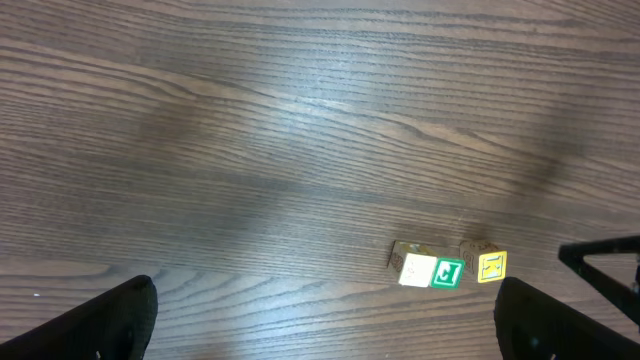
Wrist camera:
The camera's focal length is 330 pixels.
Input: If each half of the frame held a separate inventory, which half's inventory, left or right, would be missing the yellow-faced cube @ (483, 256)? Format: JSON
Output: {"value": "left"}
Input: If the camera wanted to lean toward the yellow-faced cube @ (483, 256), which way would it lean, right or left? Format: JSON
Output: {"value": "right"}
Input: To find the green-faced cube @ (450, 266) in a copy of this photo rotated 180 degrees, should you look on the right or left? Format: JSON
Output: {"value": "left"}
